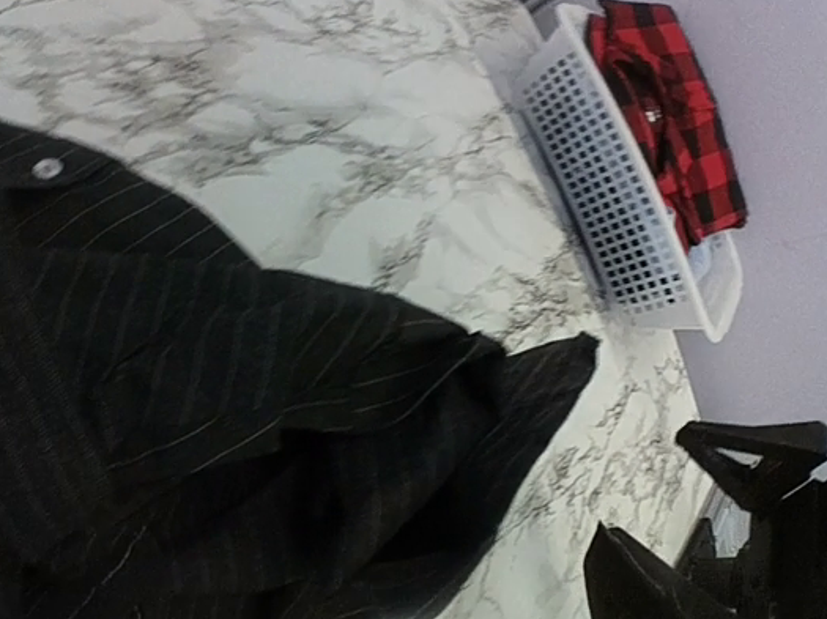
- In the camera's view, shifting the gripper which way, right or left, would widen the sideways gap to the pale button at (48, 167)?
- Right
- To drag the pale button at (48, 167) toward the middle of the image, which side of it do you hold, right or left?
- Right
